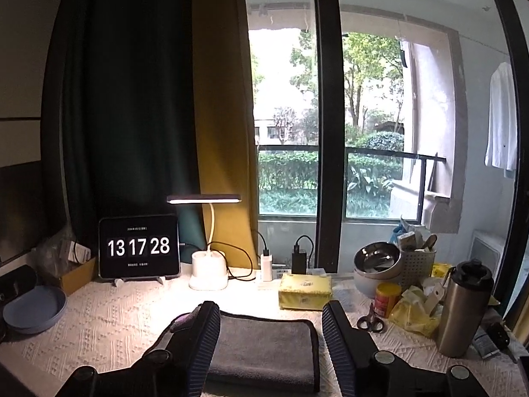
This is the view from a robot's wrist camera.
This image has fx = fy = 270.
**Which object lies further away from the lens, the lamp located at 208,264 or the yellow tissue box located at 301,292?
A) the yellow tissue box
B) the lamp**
B)

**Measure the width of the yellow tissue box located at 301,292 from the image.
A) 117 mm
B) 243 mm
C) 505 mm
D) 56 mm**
A)

